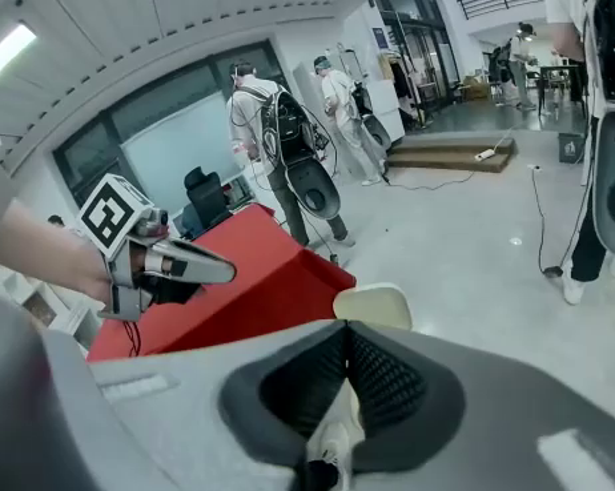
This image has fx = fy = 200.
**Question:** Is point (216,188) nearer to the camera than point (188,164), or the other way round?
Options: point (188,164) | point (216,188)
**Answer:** point (216,188)

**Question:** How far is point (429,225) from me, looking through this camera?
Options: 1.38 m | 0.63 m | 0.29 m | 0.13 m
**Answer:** 1.38 m

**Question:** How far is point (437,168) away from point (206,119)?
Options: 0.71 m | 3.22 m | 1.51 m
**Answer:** 3.22 m

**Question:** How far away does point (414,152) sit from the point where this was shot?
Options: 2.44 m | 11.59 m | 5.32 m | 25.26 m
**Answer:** 2.44 m

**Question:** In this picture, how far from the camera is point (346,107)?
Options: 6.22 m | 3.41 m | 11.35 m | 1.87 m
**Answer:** 1.87 m

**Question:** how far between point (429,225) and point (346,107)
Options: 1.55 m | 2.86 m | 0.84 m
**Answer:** 1.55 m

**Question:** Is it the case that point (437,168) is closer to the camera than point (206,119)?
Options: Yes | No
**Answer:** Yes

